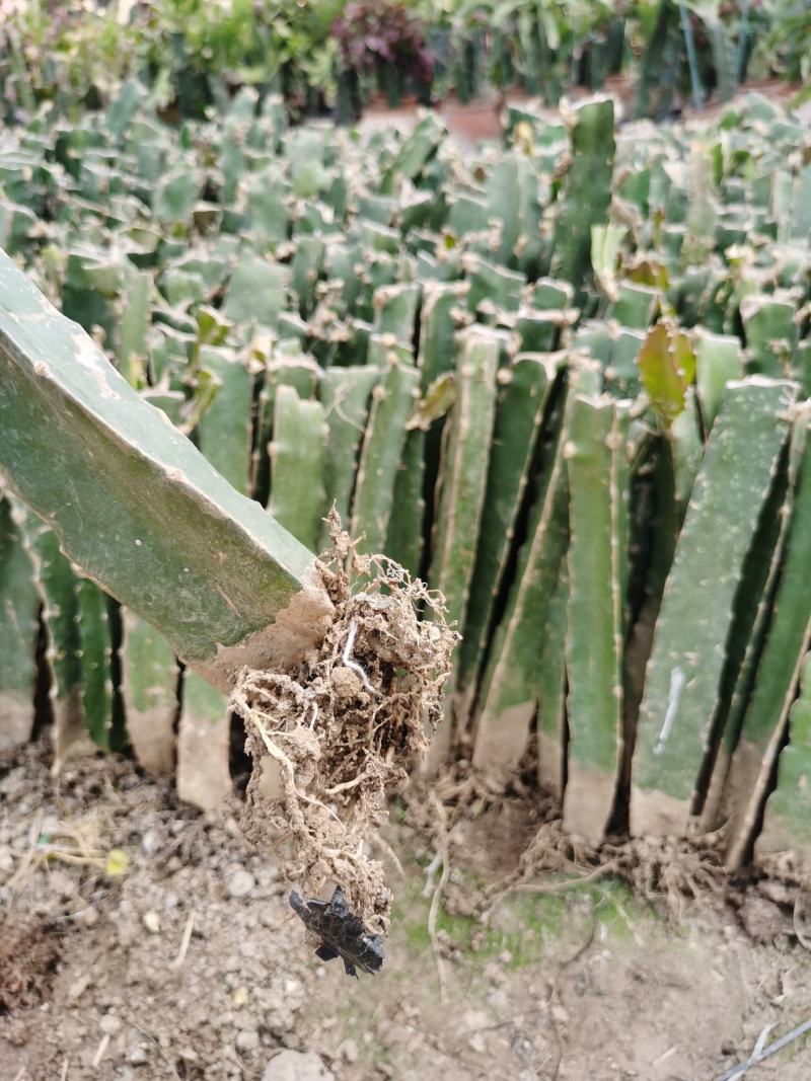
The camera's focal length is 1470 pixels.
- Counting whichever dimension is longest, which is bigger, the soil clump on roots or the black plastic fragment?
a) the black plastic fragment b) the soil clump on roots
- b) the soil clump on roots
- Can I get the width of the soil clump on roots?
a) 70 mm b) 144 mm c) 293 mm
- a) 70 mm
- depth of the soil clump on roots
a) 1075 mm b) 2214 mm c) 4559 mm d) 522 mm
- d) 522 mm
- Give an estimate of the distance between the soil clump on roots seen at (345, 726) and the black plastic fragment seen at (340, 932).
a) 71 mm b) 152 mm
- a) 71 mm
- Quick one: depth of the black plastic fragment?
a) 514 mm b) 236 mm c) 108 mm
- a) 514 mm
